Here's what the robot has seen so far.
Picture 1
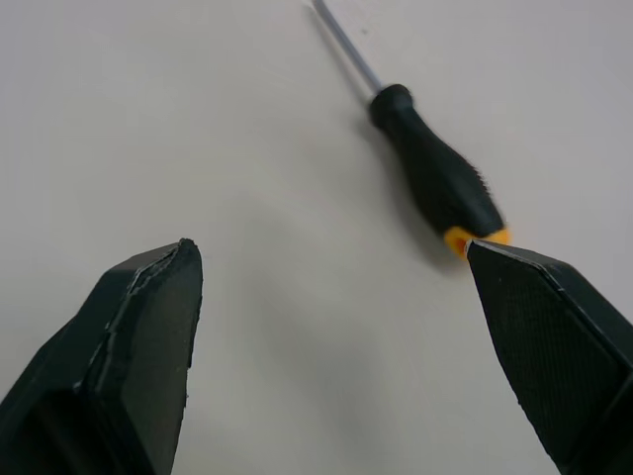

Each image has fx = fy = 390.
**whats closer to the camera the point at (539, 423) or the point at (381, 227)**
point at (539, 423)

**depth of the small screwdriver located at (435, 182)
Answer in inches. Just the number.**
6.4

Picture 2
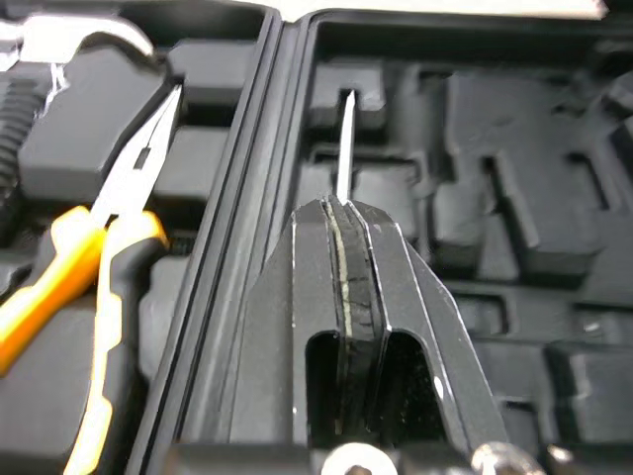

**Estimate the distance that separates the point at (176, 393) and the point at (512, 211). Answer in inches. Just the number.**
4.4

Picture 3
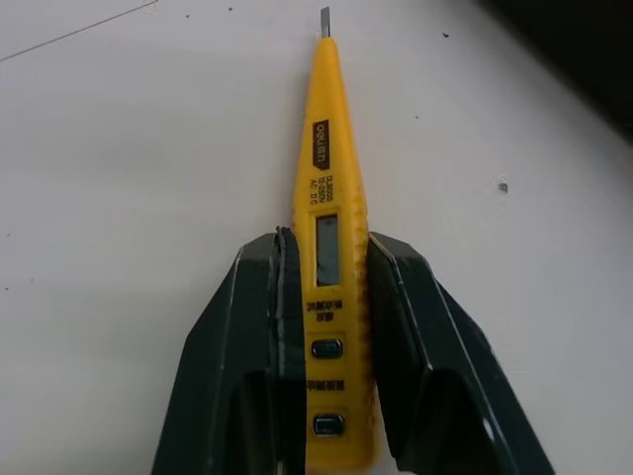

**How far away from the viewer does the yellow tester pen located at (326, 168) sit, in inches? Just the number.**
3.9

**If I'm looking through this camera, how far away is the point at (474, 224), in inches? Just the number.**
4.4

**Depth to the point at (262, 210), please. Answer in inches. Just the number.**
4.3

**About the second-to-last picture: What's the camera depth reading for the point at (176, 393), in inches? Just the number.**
3.6

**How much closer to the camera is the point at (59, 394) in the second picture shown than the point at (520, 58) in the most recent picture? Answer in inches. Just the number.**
1.5

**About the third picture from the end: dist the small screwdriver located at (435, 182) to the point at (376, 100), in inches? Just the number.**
2.0

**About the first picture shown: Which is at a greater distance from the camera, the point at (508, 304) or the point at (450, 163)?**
point at (450, 163)

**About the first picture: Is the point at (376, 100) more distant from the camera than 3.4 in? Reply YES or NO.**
YES

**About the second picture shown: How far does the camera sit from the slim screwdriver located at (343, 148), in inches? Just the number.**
5.6

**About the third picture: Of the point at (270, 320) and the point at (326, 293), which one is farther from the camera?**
point at (326, 293)

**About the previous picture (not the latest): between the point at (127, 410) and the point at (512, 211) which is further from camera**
point at (512, 211)

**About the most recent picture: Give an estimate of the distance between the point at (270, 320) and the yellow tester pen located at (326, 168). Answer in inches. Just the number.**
2.0

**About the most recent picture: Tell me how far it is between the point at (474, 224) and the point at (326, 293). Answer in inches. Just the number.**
2.1

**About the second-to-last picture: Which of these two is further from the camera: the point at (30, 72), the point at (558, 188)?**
point at (30, 72)

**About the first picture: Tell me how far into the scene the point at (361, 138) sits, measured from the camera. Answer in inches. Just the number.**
7.3

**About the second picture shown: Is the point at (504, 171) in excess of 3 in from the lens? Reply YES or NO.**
YES

